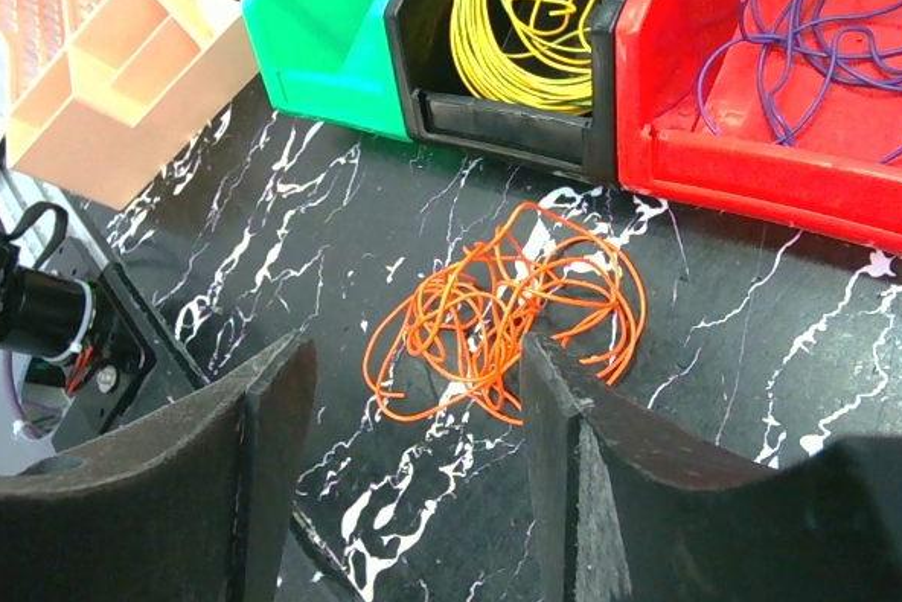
[request] If you had to move the black bin at column 561, row 144 by hand to line it up with the gripper, which sideways direction in the image would you move it?
[reply] left
[request] Moving forward 6.2 cm, would the gripper's fingertips go farther than the black bin at column 561, row 144? (Y/N)
[reply] N
